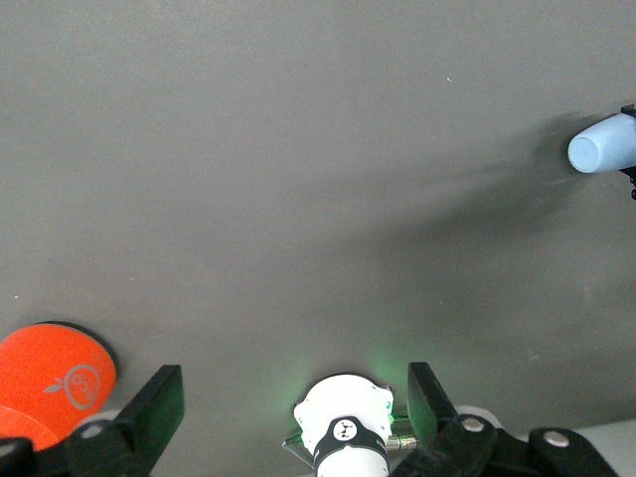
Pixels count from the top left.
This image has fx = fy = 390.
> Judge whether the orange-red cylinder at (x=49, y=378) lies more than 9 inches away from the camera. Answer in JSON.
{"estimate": true}
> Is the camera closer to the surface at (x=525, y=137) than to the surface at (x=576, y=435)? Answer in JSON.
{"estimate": false}
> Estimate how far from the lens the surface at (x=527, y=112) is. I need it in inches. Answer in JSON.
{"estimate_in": 21.1}
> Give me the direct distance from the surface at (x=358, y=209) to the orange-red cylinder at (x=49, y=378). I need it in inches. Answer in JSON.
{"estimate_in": 19.1}
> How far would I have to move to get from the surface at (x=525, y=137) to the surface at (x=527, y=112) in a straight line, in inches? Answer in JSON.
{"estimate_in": 1.4}
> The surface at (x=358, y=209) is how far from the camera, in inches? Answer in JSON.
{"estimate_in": 22.7}
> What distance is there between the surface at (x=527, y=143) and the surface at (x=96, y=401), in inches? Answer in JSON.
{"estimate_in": 29.2}
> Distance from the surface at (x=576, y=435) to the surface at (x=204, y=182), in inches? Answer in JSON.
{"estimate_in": 20.6}
